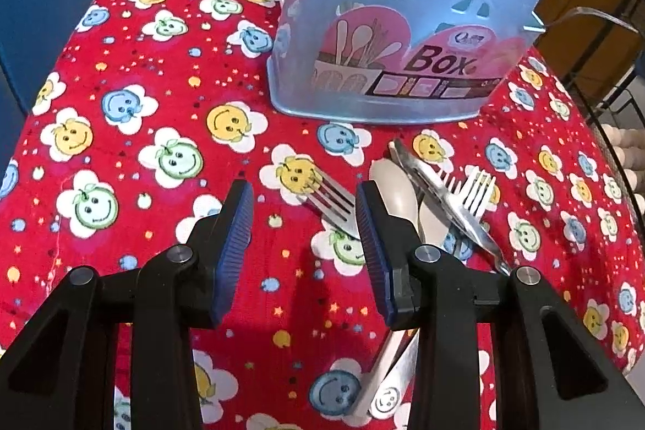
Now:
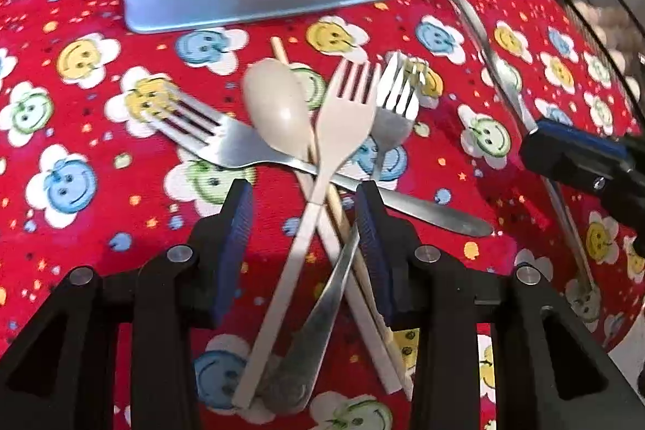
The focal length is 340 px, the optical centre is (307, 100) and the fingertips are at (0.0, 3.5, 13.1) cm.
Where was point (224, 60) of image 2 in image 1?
[355, 154]
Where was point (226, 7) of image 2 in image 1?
[359, 110]
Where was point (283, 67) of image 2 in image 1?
[399, 169]
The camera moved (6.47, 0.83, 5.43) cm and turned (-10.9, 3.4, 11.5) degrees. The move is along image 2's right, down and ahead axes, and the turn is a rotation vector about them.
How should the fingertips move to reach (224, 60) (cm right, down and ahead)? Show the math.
Match in image 1: (355, 154)
Lens distortion: small
Corrected for the turn = (355, 154) rotated by (10.9, -3.4, -11.5) degrees = (337, 81)
Parallax in x = 337 - 224 = 113 px
Pixels from centre = 337 - 307 = 30 px
Depth = (focal length · move right - pixels from centre · move ahead) / parallax = (340 · 6.47 - 30 · 5.43) / 113 = (2199.8 - 162.9) / 113 = 2036.9 / 113 = 18.0 cm
Right of the camera = (x - centre x) · depth / focal length = (224 - 307) · 18.0 / 340 = -4.4 cm
Down from the camera = (y - centre y) · depth / focal length = (60 - 100) · 18.0 / 340 = -2.1 cm
Offset = (right, down, depth) - fingertips = (-4.4, -2.1, 18.0) - (0.0, 3.5, 13.1) = (-4.4, -5.6, 4.9) cm
Between the fingers? no
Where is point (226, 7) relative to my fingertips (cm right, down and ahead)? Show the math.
Match in image 1: (359, 110)
Lens distortion: small
Corrected for the turn = (359, 110) rotated by (10.9, -3.4, -11.5) degrees = (334, 37)
Parallax in x = 334 - 226 = 108 px
Pixels from centre = 334 - 307 = 27 px
Depth = (focal length · move right - pixels from centre · move ahead) / parallax = (340 · 6.47 - 27 · 5.43) / 108 = (2199.8 - 146.61) / 108 = 2053.19 / 108 = 19.0 cm
Right of the camera ≈ -4.7 cm
Down from the camera ≈ -5.4 cm
Offset = (right, down, depth) - fingertips = (-4.7, -5.4, 19.0) - (0.0, 3.5, 13.1) = (-4.7, -8.9, 5.9) cm
Between the fingers? no
